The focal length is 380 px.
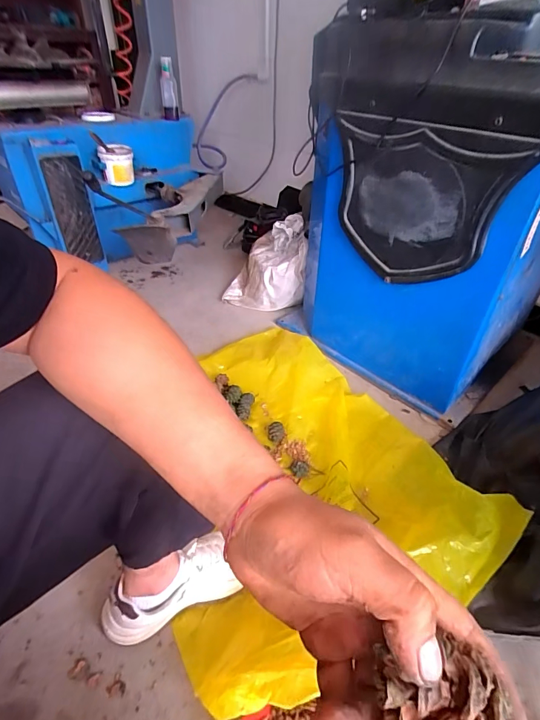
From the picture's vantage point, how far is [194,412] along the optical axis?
0.25 m

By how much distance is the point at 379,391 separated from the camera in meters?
1.11

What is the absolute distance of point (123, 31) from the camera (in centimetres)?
151.9

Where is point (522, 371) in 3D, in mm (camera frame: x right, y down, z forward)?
(775, 36, 1172)

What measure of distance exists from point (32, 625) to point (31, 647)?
29 millimetres

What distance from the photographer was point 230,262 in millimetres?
1712

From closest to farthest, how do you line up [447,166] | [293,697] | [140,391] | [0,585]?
[140,391] < [0,585] < [293,697] < [447,166]

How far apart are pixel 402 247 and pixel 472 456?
1.700 ft

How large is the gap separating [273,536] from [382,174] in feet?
2.81

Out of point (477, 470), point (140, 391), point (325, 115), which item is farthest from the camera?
point (325, 115)

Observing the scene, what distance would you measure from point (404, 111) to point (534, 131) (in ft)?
0.88

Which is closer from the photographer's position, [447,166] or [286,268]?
[447,166]

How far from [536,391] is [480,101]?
0.65 meters

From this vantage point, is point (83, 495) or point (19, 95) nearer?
point (83, 495)

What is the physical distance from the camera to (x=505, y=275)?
2.499 ft

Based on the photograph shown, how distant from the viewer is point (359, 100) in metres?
0.91

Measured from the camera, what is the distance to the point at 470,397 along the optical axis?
41.40 inches

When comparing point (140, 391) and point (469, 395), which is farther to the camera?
point (469, 395)

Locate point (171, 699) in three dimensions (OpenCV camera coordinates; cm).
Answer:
(-14.6, 49.9, 56.1)

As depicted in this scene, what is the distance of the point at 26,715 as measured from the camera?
1.760 ft

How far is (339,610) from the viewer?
0.694ft

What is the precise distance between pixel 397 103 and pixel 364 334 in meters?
0.58

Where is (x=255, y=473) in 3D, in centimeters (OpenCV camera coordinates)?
(-0.8, 6.7, 22.5)
